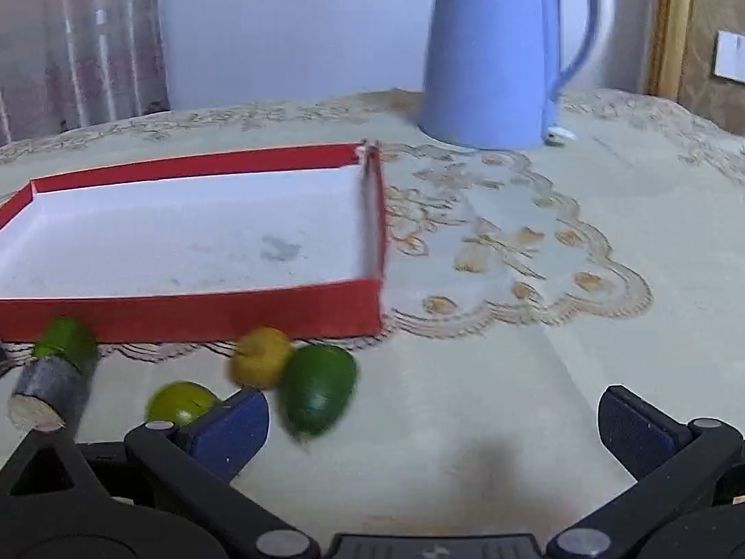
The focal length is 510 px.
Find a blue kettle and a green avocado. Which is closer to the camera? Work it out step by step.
Blue kettle: at (493, 80), depth ~ 48.0 cm
Green avocado: at (319, 377), depth ~ 20.0 cm
Depths: 20.0 < 48.0
Closer to the camera: green avocado
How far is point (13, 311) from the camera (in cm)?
21.0
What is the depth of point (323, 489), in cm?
18.0
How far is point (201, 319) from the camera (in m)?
0.234
